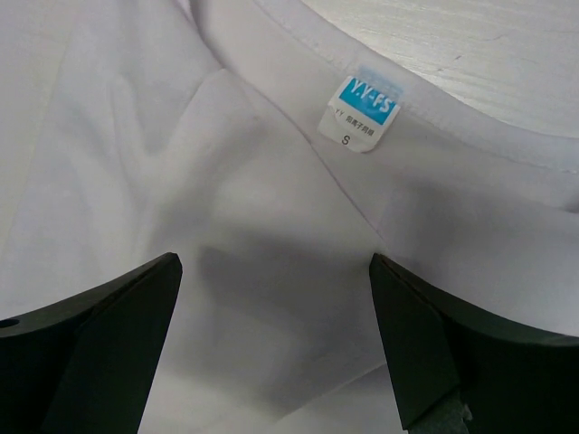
Q1. What's the camera depth reading for the point at (x=416, y=308)? In centimeters, please.
A1. 9.7 cm

Q2. Quick one: depth of the point at (x=33, y=30)? In centimeters, please.
A2. 16.8 cm

Q3. How far away does the point at (x=352, y=188) sit from the point where this was shot? In centimeters, please.
A3. 15.2 cm

Q4. Find the depth of the point at (x=306, y=388). In centimeters, please.
A4. 17.8 cm

Q5. how far between the point at (x=416, y=308) and the point at (x=442, y=22)
In centimeters, please.
A5. 10.7 cm

Q6. Give me the direct distance from the point at (x=306, y=388) to the point at (x=267, y=287). In centimeters, please.
A6. 5.8 cm

